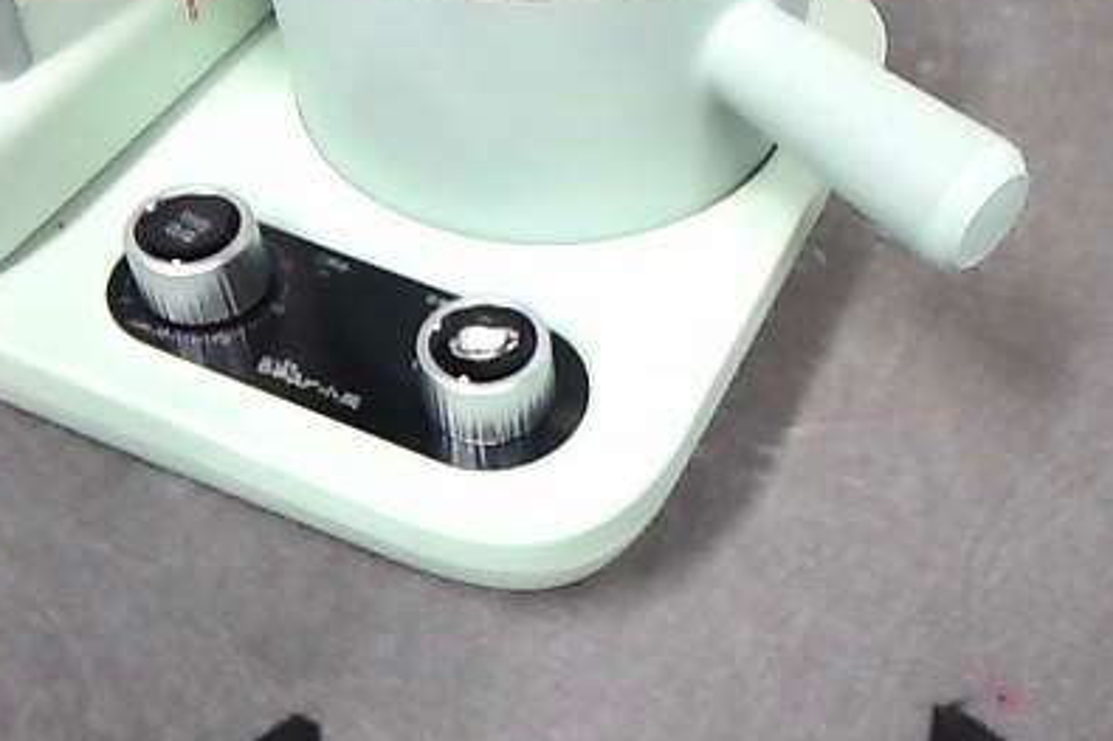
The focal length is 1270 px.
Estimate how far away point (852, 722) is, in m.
0.330
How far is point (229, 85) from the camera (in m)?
0.388
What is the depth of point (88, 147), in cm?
35.3
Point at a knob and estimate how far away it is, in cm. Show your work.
Pixel: (195, 254)
Endpoints: (166, 192), (230, 320)
Size in the image = √((230 − 166)² + (320 − 192)²) = 143 px
True size ≈ 3.8 cm
Distance = focal length × true size / size in the image = 1270 × 3.8 / 143 = 33.7 cm
